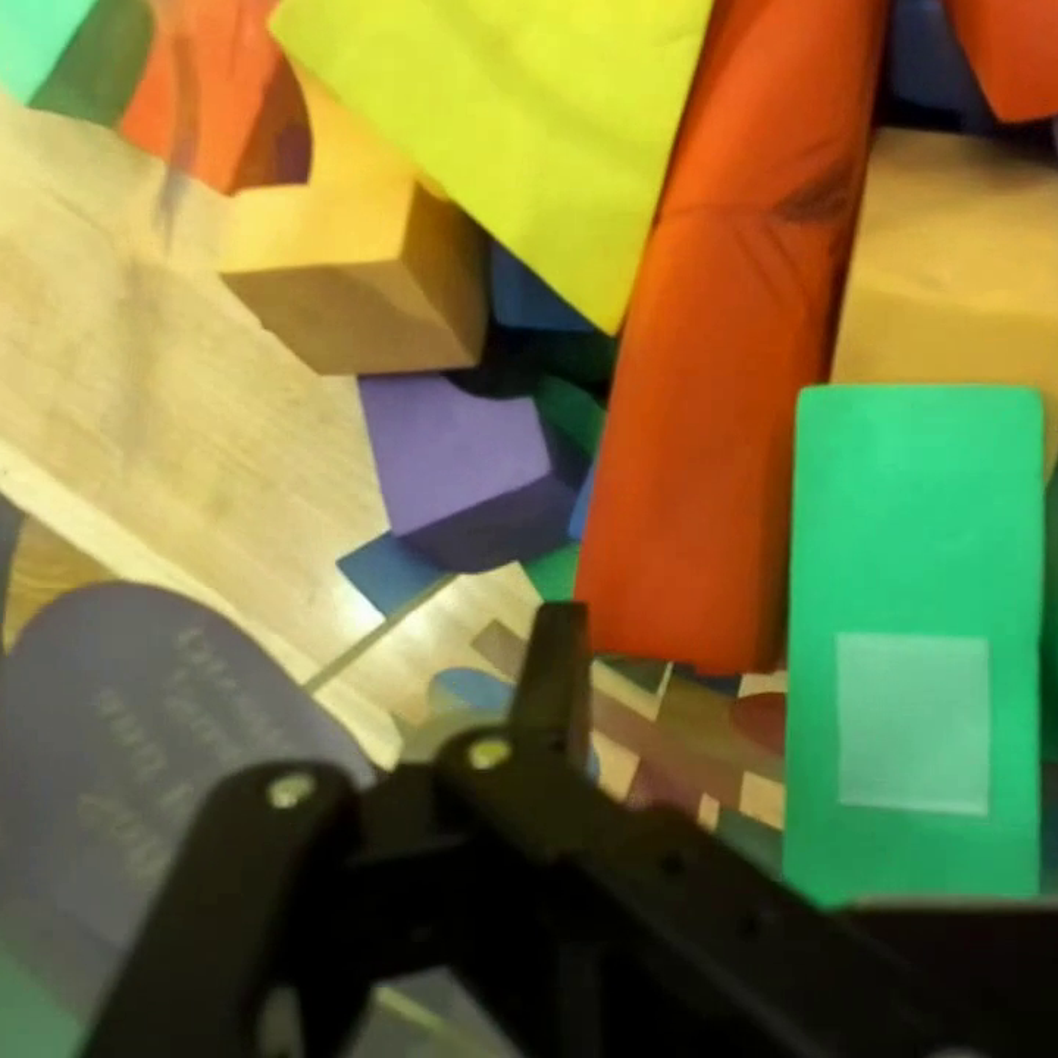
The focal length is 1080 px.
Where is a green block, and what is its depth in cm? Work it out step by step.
Location: (919, 523)
Edge pixels: (789, 644), (1038, 647)
Span in the image = √((1038 − 789)² + (647 − 644)²) = 249 px
Real span ≈ 3.6 cm
Distance = focal length × real span ÷ span in the image = 1080 × 3.6 ÷ 249 = 15.6 cm
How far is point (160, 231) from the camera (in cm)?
38.4
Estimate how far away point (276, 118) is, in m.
0.287
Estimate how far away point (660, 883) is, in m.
0.087
